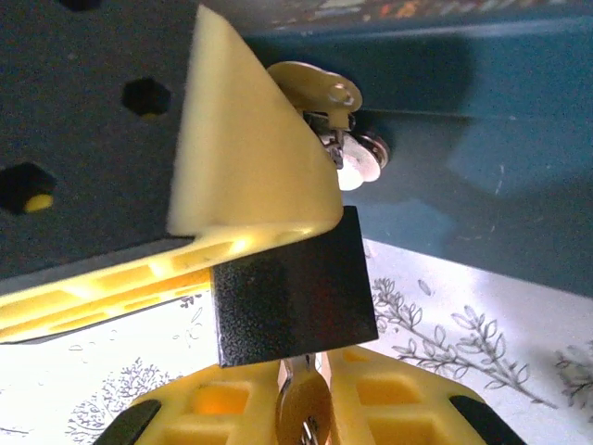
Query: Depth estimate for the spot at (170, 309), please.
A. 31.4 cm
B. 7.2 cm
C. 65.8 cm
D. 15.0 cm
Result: D
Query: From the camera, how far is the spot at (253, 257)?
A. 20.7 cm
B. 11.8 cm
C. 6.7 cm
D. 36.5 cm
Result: C
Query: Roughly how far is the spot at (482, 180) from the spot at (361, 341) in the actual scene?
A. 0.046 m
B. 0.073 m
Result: A
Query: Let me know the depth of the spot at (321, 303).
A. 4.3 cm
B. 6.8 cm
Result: B
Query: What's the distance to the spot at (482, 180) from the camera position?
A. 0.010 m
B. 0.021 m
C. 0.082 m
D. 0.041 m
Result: C
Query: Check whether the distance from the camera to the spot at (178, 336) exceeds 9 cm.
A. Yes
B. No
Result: A
